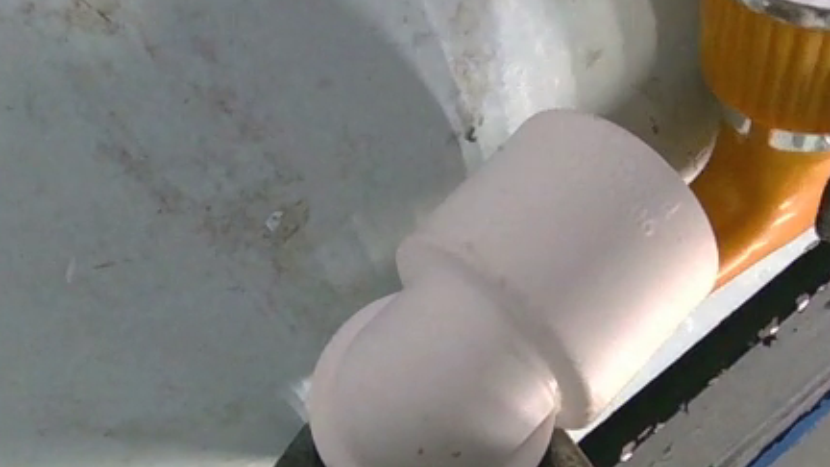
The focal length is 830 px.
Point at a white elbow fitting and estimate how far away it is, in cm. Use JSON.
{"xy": [558, 268], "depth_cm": 10.2}
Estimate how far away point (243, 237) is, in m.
0.120
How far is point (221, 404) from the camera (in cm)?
13.4
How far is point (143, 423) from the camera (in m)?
0.127
